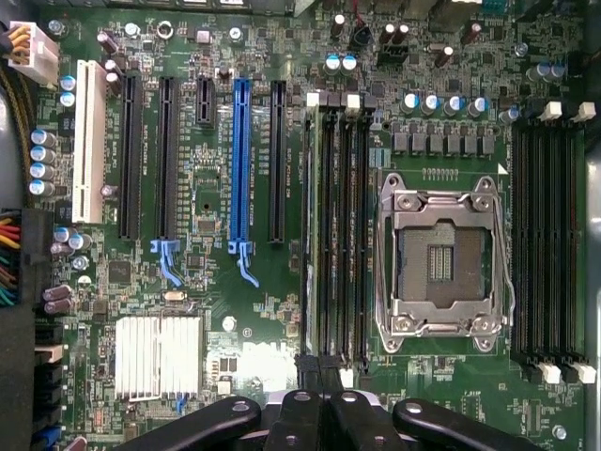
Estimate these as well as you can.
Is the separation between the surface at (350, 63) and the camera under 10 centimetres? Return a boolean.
False

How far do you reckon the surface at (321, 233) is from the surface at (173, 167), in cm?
9.2 centimetres

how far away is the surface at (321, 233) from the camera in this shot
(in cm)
Roughly 21.1 centimetres.

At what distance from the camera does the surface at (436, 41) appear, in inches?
Estimated at 8.6 inches.

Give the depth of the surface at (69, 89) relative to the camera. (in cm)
The depth is 19.7 centimetres.

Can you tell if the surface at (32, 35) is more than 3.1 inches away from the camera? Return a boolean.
True

